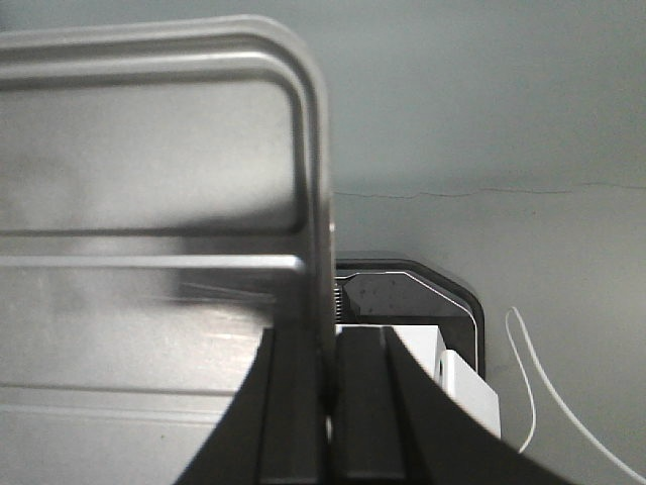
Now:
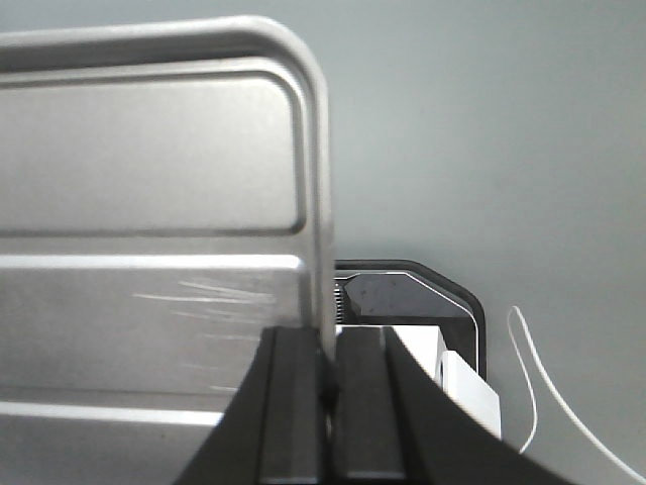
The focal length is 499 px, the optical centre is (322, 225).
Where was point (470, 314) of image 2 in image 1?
[470, 314]
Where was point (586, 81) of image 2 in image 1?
[586, 80]
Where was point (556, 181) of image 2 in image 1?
[556, 180]
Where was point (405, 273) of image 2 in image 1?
[404, 272]
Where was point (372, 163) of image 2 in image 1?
[372, 162]
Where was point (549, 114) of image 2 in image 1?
[549, 114]
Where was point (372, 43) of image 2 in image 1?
[373, 43]
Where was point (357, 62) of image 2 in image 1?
[357, 61]
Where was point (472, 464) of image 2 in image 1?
on the gripper
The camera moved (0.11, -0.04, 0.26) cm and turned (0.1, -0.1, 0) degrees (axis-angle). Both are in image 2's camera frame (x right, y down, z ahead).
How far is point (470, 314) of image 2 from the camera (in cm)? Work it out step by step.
Match in image 1: (470, 314)
Lens distortion: small
With the camera's turn undone = (470, 314) rotated by (-0.1, 0.1, 0) degrees = (471, 315)
Shift in x = 471 - 470 = 1 px, too small to triangulate
Depth by eye: about 92.2 cm
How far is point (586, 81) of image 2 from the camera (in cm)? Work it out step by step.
Match in image 1: (586, 80)
Lens distortion: small
With the camera's turn undone = (586, 80) rotated by (-0.1, 0.1, 0) degrees = (587, 81)
Shift in x = 587 - 586 = 1 px, too small to triangulate
Depth by eye: about 87.9 cm
